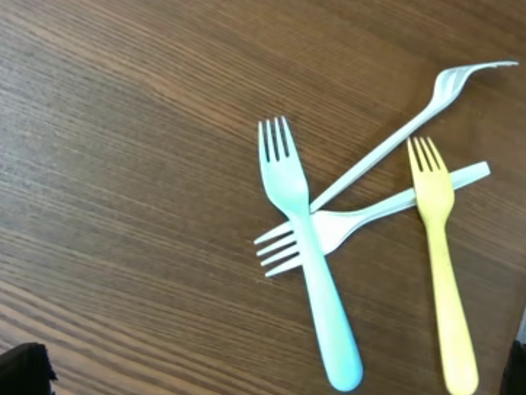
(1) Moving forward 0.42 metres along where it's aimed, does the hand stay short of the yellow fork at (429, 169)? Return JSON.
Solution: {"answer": false}
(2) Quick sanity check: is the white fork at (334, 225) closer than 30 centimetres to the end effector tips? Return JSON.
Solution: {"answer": true}
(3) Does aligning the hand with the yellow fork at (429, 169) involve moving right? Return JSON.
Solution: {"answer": true}
